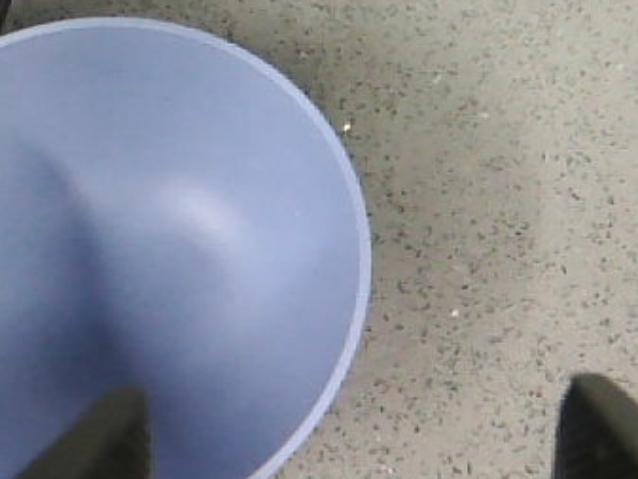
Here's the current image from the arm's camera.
Please tell me whether the spot at pixel (220,135) or the spot at pixel (400,69) is farther from the camera.
=> spot at pixel (400,69)
How far are the spot at pixel (48,199) and the spot at pixel (411,339) from each other in mm? A rough figure will do. Digits only.
=> 130
What is the depth value of the spot at pixel (426,88) in mm? A rough figure will do. Digits only.
=> 349
Check: the spot at pixel (135,260) nearer than 770 mm to camera? (Y/N)
=> Y
Let me know the depth of the spot at pixel (48,199). Report lengths in mm. A rough figure will do. Digits only.
=> 314
